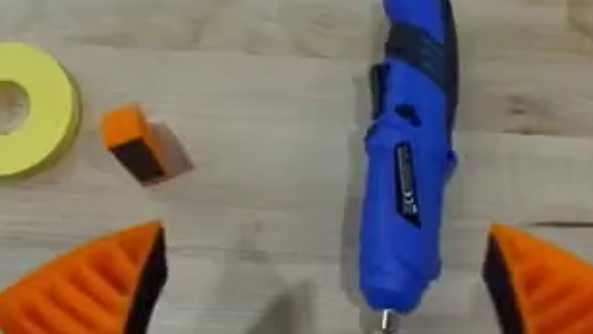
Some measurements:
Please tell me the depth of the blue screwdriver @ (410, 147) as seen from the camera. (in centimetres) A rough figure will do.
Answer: 41cm, roughly.
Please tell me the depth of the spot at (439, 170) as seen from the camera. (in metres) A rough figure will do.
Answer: The camera is 0.41m from the spot at (439, 170).
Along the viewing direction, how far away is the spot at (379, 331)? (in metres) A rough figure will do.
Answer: Roughly 0.43m.
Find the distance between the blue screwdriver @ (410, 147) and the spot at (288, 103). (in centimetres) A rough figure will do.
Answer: They're about 9cm apart.
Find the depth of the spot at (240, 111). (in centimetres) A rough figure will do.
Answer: Approximately 46cm.
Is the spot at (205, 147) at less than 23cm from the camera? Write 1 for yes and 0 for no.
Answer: 0
